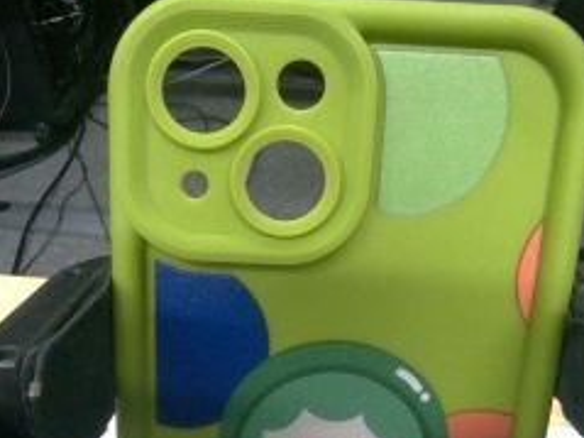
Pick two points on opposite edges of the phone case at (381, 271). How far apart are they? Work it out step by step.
Real size: about 7.1 cm
Edge pixels: (111, 271), (575, 271)
Apparent size = 575 - 111 = 464 px
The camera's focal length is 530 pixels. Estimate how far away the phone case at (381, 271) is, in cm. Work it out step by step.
Distance from the camera = focal length * real size / apparent size = 530 * 7.1 / 464 = 8.1 cm
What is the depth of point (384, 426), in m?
0.083
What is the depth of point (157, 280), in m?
0.082
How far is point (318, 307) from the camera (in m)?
0.082
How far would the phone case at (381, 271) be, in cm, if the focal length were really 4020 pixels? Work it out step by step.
Distance from the camera = focal length * real size / apparent size = 4020 * 7.1 / 464 = 61.5 cm
